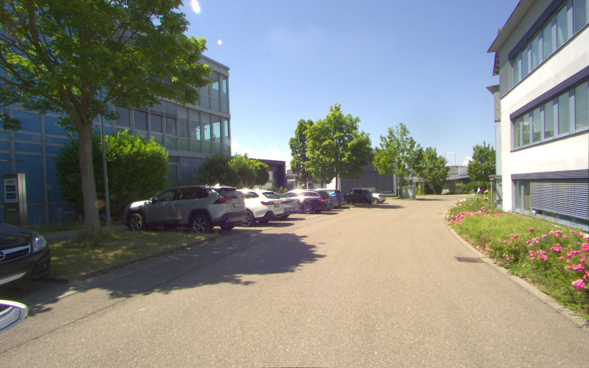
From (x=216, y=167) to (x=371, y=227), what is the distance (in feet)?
40.4

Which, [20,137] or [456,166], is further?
[456,166]

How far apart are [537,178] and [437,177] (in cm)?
4869

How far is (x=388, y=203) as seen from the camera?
106 ft

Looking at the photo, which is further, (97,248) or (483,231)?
(483,231)

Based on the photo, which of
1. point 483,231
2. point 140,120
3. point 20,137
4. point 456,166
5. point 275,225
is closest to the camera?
point 483,231

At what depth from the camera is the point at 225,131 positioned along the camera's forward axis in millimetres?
27006

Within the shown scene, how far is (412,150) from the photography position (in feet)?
128

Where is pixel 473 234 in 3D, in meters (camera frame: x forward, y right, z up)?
(8.63, 5.12, -1.25)

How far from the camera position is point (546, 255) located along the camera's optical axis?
485cm

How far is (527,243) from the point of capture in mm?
5863

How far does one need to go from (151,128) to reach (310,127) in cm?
1263

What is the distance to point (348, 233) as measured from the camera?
1077cm

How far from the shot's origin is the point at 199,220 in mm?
9987

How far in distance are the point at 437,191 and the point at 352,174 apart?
39001 millimetres

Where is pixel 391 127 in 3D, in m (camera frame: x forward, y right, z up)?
(41.19, 13.22, 8.21)

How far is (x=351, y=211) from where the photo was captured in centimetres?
2165

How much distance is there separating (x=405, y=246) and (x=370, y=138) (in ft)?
62.1

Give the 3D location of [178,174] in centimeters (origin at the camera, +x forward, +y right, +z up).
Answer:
(2182, -846, 104)

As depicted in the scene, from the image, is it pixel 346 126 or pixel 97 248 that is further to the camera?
pixel 346 126

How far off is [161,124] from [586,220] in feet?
80.9

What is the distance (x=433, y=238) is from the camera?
9.87 meters

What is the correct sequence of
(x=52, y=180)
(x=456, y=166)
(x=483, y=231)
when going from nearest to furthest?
1. (x=483, y=231)
2. (x=52, y=180)
3. (x=456, y=166)
